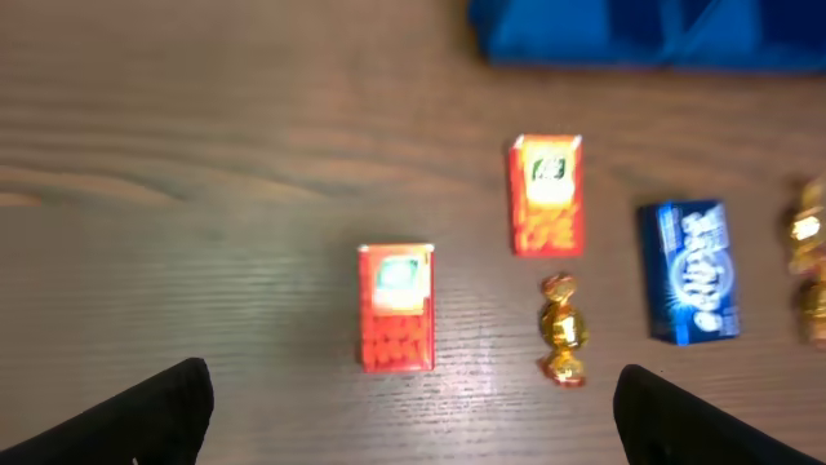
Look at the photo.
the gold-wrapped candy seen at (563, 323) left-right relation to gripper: right
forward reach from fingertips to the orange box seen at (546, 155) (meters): 0.16
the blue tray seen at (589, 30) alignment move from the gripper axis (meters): right 0.09, up 0.07
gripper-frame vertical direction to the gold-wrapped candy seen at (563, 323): down
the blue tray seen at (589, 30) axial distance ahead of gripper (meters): 0.19
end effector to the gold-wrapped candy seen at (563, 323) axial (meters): 0.11
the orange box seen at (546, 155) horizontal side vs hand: right
